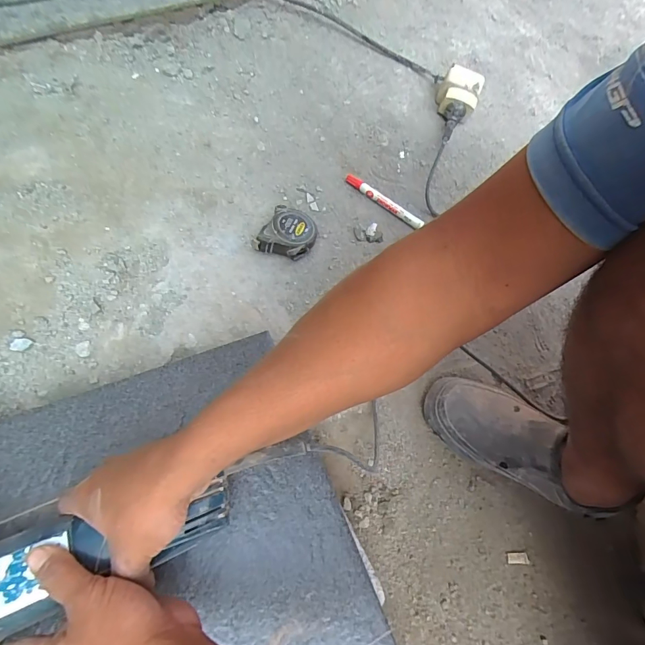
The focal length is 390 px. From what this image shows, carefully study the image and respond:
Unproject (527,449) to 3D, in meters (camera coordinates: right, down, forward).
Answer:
(0.240, 0.148, 0.459)

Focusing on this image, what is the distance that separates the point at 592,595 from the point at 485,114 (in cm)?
77.0

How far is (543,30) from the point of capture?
2.878 ft

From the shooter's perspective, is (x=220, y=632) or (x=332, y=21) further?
(x=332, y=21)

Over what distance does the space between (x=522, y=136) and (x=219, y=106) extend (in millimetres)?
563

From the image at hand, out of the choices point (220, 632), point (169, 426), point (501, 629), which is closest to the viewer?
point (220, 632)

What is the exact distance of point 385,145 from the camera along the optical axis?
68.0cm

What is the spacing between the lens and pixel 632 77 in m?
0.181

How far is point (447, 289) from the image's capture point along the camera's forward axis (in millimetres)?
245

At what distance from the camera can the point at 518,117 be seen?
29.80 inches

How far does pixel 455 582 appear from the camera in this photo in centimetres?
45.1

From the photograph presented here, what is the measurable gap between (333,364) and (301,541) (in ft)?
0.706

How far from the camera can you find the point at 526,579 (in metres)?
0.467

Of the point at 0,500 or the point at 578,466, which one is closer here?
the point at 0,500

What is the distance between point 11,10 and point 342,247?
68.1 cm

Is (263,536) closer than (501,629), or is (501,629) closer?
(263,536)

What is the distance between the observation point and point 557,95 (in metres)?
0.803

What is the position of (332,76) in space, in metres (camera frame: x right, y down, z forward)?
(0.017, -0.445, 0.701)

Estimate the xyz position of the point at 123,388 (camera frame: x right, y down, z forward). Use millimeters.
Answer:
(-204, 68, 406)

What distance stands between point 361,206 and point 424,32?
16.84 inches

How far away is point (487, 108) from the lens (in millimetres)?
741

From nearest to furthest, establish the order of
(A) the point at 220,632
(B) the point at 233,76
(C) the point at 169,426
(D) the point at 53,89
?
(A) the point at 220,632, (C) the point at 169,426, (D) the point at 53,89, (B) the point at 233,76

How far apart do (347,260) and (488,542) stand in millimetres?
413
